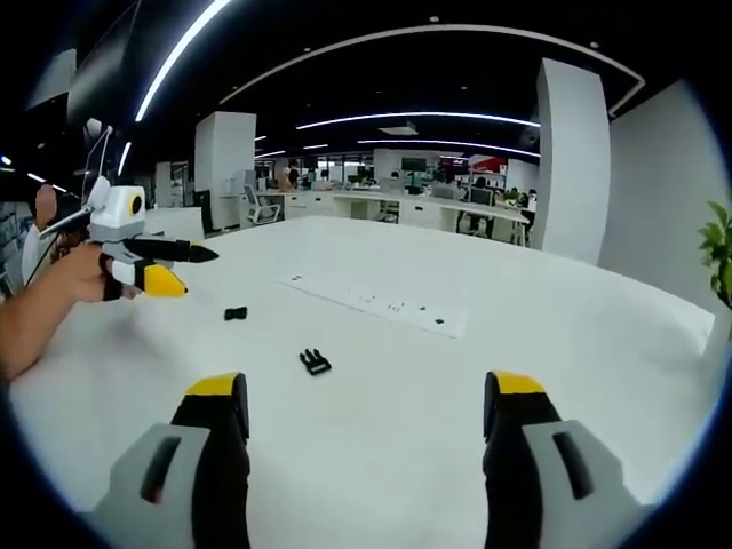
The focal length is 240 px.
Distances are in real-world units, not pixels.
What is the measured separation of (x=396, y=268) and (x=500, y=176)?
5.572 m

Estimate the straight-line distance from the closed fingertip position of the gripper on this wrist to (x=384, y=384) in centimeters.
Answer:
9.9

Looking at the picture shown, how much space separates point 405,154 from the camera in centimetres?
491.8

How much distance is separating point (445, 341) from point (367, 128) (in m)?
5.510

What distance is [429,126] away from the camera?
4620mm

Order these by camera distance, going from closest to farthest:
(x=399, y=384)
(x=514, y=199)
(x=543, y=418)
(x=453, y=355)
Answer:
(x=543, y=418)
(x=399, y=384)
(x=453, y=355)
(x=514, y=199)

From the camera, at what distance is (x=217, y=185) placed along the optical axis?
3.775 metres

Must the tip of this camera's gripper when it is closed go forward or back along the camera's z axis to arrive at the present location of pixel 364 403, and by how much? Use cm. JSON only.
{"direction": "forward", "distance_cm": 6.3}

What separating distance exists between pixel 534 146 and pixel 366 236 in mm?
5603

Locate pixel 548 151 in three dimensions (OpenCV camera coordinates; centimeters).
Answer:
(180.6, -120.8, 163.0)

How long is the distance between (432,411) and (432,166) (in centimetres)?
548.0

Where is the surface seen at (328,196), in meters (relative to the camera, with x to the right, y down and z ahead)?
(-0.423, -0.909, 2.697)

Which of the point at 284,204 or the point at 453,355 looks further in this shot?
the point at 284,204

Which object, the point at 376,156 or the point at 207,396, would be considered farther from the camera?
the point at 376,156

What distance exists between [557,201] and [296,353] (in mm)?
2371

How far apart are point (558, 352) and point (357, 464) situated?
29.5 cm

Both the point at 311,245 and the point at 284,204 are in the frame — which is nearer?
the point at 311,245

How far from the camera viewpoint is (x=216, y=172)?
368.3 cm

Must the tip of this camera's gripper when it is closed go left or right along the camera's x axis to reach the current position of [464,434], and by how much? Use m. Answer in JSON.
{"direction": "right", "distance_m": 0.070}

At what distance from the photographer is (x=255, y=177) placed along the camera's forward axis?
3.550 meters

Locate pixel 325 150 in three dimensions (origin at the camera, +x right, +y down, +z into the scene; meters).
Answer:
(-0.898, -2.803, 4.915)

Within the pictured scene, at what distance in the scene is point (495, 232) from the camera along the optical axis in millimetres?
3806

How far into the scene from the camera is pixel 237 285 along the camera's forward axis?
0.363m

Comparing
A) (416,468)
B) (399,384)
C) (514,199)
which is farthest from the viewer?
(514,199)

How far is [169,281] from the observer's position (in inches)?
5.89

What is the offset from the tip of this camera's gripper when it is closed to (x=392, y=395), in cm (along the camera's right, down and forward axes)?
(1.4, 5.6, 7.3)

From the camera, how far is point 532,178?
4.247 metres
